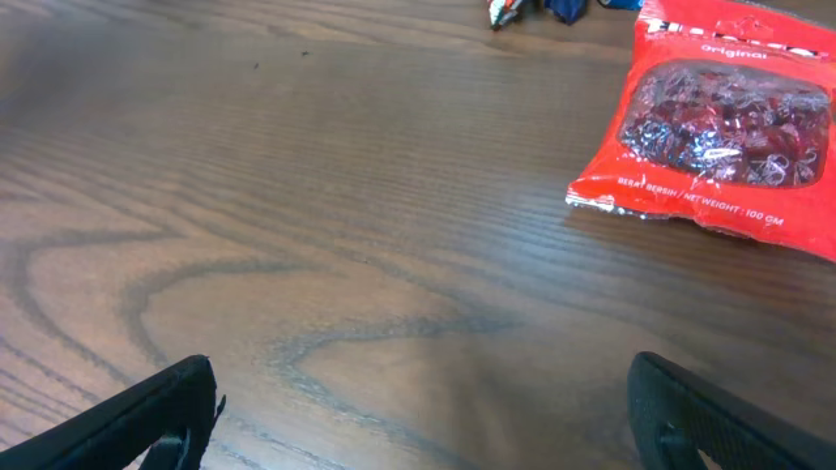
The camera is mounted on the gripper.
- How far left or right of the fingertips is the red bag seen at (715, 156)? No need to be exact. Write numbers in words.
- Right: thirteen centimetres
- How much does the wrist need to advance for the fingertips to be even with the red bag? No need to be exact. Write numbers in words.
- Eleven centimetres
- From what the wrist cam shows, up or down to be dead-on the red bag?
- Up
